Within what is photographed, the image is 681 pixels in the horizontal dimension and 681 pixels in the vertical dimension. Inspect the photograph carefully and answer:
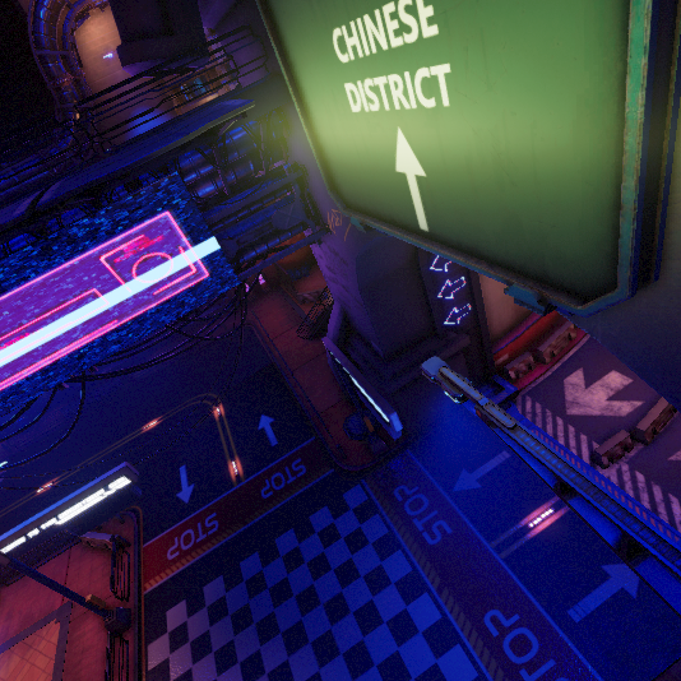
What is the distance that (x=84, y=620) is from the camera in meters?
18.4

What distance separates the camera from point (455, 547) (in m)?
15.6

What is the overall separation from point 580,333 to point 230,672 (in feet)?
71.4

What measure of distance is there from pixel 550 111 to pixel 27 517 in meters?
34.0

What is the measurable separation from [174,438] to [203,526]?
805cm

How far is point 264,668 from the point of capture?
14689 mm

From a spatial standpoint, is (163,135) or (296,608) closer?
(163,135)

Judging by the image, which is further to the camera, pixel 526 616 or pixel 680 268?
pixel 526 616

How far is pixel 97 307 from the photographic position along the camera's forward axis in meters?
12.1

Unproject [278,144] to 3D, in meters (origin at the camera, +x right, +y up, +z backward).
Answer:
(-2.10, 6.57, -13.67)

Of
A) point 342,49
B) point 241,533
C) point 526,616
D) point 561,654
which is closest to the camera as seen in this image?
point 342,49

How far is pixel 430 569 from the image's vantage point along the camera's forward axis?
15362 mm

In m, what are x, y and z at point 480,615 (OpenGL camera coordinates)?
(4.66, -9.21, -13.77)

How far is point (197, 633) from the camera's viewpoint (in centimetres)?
1648

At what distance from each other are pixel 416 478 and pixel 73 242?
15.7 m

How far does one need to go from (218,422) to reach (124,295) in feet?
51.3

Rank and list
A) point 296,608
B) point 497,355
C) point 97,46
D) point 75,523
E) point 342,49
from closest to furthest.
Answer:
point 342,49 < point 75,523 < point 296,608 < point 497,355 < point 97,46

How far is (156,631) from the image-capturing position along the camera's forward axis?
1710 cm

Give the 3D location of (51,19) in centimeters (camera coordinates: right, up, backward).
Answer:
(-1932, 2141, -2682)

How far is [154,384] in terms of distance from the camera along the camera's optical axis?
32940 mm

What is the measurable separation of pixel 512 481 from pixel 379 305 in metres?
9.02

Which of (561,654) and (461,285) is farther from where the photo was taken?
(461,285)

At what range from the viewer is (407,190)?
7.07 meters
